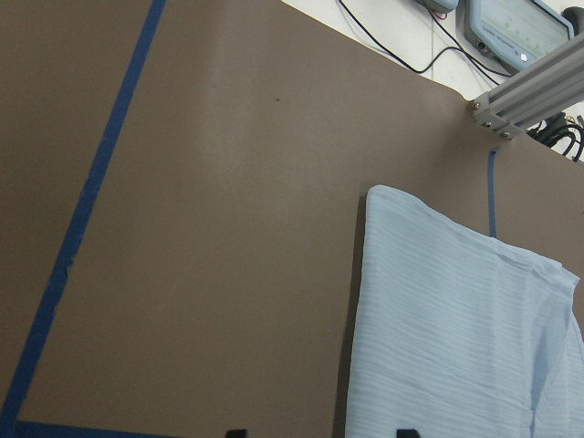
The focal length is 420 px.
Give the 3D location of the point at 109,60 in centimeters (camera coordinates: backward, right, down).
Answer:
(-32.3, -13.9, -12.3)

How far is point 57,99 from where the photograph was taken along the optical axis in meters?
0.296

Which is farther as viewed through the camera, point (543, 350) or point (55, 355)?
point (543, 350)

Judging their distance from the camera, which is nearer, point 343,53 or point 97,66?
point 97,66

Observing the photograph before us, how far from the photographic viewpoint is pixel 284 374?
313 mm

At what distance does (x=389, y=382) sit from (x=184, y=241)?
0.655ft

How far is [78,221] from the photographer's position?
279 mm

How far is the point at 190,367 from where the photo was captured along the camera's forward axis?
0.933ft

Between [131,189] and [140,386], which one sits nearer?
[140,386]

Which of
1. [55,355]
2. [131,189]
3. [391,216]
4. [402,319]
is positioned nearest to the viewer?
[55,355]

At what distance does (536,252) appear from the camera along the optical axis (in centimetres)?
49.8

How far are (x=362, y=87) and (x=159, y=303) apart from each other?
300mm

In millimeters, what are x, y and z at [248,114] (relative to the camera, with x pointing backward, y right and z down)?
(-368, -38, -93)

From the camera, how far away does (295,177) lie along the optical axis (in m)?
0.371

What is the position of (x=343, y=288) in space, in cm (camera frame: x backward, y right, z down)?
(-36.0, 4.3, 5.7)

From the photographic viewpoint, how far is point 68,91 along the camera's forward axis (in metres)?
0.301

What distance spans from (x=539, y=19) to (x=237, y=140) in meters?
0.815

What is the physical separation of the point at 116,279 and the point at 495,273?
374 millimetres

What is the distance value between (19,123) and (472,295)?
1.362 ft

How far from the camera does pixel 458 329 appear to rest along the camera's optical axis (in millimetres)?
405

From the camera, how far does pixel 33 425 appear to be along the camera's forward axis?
0.237 meters

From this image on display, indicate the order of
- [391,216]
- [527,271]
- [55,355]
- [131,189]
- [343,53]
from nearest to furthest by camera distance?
[55,355] < [131,189] < [391,216] < [343,53] < [527,271]

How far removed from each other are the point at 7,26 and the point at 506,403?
52.0cm
